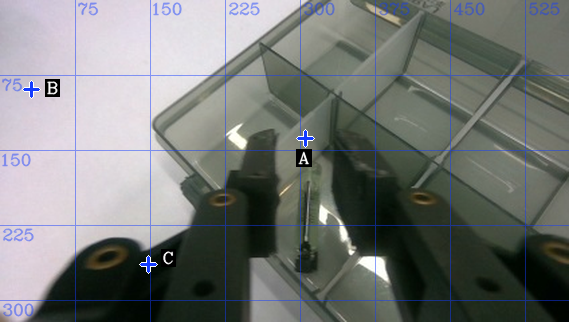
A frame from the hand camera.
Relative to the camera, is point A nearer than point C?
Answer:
no
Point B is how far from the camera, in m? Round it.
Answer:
0.20
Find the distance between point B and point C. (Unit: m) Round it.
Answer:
0.22
